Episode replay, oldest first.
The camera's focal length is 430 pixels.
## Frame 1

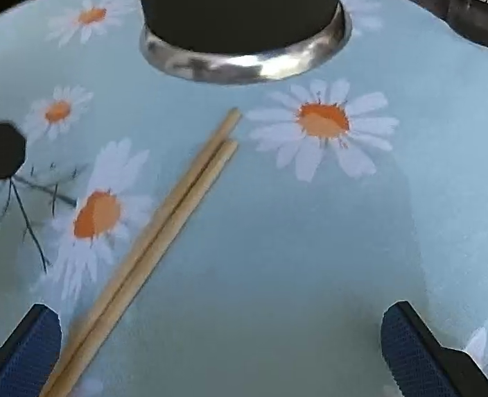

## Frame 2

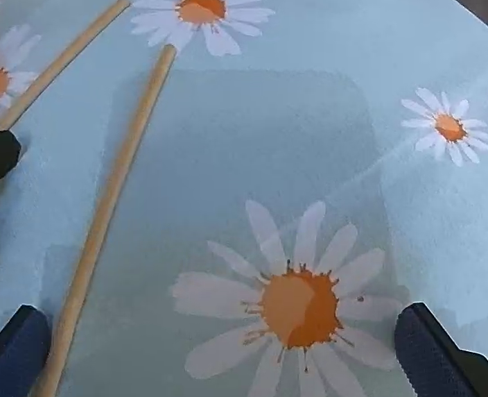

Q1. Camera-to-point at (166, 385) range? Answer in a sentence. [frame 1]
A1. From where the picture was taken, the point at (166, 385) is about 11.5 centimeters away.

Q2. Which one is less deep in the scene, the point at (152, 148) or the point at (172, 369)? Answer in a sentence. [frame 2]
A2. Checking the point at (152, 148) against the point at (172, 369), the one with less depth is the point at (172, 369).

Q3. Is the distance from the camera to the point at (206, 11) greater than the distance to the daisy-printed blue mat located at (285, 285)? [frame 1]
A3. Yep.

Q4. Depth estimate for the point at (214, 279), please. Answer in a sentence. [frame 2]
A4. The camera is separated from the point at (214, 279) by 12.1 centimeters.

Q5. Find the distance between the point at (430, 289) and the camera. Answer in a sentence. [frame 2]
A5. From the look of it, the point at (430, 289) is 12.1 centimeters from the camera.

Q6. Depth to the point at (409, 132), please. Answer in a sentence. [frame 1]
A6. The image puts the point at (409, 132) at a depth of 16.7 centimeters.

